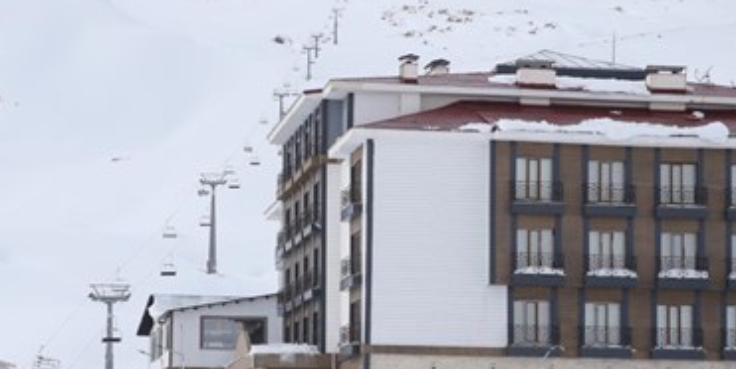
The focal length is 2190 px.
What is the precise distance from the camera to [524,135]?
7799 centimetres

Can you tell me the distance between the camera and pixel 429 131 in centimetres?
7823

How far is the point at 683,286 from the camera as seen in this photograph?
3123 inches

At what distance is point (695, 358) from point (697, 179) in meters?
6.47

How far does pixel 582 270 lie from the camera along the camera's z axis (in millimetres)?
78434

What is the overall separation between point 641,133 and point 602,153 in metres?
1.59

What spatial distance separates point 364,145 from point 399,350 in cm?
767

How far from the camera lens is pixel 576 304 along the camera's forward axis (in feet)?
258

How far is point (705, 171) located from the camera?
79.9 metres

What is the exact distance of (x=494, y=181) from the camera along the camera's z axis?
78.0m

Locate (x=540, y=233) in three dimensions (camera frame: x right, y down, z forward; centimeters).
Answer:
(617, 174, 7852)

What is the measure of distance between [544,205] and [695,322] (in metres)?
7.20

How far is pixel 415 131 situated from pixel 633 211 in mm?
8387

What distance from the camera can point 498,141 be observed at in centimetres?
7822

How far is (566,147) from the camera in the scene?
258ft

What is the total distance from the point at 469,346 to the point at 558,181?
22.0 ft

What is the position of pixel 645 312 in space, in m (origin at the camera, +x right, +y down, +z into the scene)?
(10.01, 4.61, 79.30)

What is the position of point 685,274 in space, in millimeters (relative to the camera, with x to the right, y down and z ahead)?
(11421, 3247, 79197)
